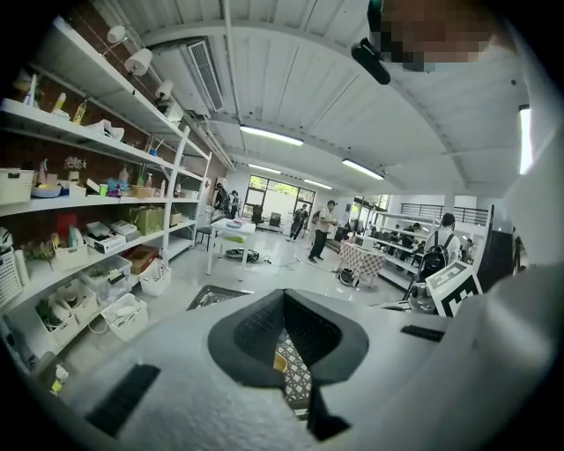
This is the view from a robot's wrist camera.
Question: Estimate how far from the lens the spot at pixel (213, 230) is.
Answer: 171.6 cm.

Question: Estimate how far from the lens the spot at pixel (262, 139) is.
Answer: 321.6 cm.

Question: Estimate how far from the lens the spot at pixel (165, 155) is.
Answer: 167.5 cm.

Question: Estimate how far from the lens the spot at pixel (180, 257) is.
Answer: 195.4 cm.

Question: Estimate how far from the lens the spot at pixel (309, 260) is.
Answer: 350.6 cm.

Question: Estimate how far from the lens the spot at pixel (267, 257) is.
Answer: 304.6 cm.

